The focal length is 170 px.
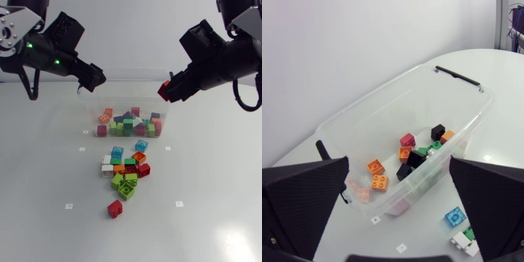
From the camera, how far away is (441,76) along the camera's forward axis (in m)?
0.318

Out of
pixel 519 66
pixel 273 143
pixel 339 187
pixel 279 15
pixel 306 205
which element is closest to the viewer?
pixel 306 205

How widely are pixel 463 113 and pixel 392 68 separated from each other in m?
0.405

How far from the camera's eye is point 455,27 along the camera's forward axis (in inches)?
28.43

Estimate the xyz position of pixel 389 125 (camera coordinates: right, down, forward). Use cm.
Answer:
(-0.9, -1.2, 36.8)

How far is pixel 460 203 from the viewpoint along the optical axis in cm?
30.2

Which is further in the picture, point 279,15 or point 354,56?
point 354,56

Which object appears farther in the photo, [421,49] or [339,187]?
[421,49]

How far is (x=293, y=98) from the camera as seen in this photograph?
44.7 centimetres

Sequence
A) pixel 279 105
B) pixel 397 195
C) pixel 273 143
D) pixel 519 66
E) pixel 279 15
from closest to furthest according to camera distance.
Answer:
pixel 397 195, pixel 279 15, pixel 279 105, pixel 273 143, pixel 519 66

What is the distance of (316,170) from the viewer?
72 millimetres

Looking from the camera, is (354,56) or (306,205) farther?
(354,56)

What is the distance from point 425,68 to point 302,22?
0.368 metres

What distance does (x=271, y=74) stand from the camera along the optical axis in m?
0.361

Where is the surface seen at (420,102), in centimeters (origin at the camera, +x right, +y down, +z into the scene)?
(6.6, -6.8, 39.2)

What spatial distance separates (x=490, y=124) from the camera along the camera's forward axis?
41.0 centimetres

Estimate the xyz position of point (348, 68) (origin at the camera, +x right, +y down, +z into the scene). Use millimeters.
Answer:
(-154, -211, 517)

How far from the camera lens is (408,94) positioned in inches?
14.10

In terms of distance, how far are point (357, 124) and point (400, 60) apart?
434 millimetres

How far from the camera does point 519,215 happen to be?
40 millimetres

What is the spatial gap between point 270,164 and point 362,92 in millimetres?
460

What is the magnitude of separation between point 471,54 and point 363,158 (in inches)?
28.07

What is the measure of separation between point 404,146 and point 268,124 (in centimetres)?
43.2
